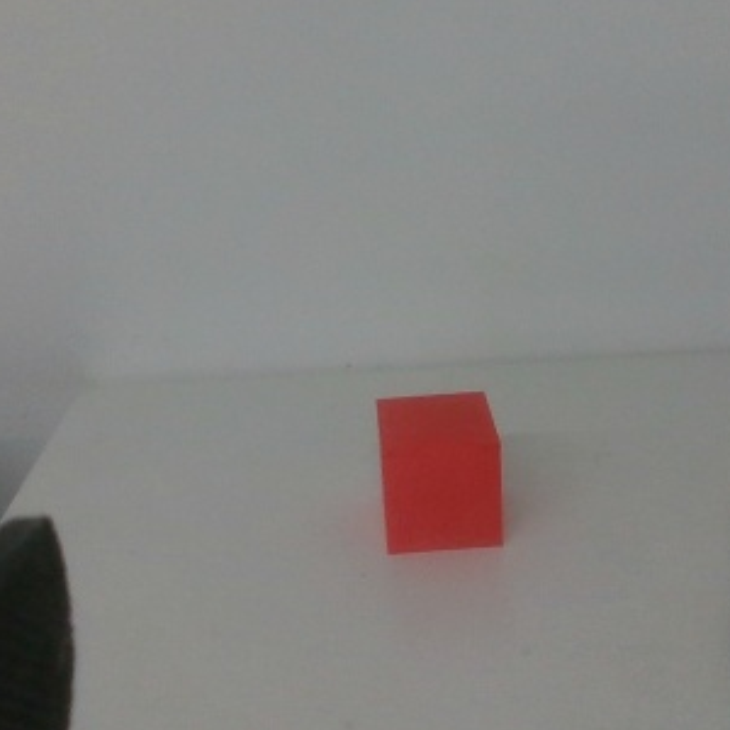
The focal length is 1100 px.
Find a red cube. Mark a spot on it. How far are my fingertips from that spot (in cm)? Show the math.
Where the fingertips would meet: pixel (423, 569), depth ≈ 11.9 cm
Red cube: pixel (439, 436), depth ≈ 46.9 cm
Forward = object depth - fingertip depth = 46.9 - 11.9 = 35.0 cm
Right of the fingertips ≈ 1.8 cm
Down from the fingertips ≈ 2.8 cm
Straight-line distance = √(forward² + right² + down²) = √(35.0² + 1.8² + 2.8²) = 35.2 cm
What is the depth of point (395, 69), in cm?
60.3
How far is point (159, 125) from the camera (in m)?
0.614
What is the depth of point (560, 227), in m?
0.638
